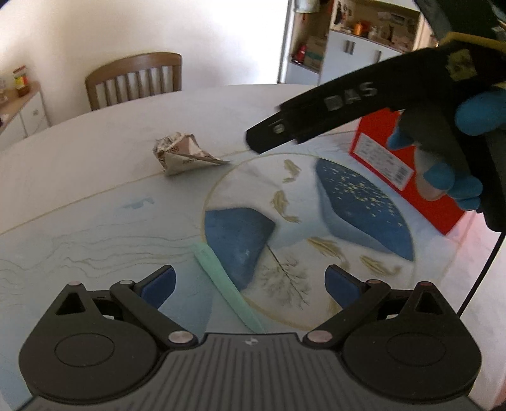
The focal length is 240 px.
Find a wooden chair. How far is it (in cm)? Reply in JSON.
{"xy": [136, 79], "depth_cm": 83.4}
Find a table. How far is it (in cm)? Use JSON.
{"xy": [94, 151], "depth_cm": 28.8}
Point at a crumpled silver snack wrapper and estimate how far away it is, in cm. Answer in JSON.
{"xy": [182, 151], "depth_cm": 23.0}
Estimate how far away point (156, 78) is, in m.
0.88
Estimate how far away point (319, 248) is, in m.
0.21
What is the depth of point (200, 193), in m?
0.25
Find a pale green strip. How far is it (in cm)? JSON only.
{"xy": [228, 284], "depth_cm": 17.6}
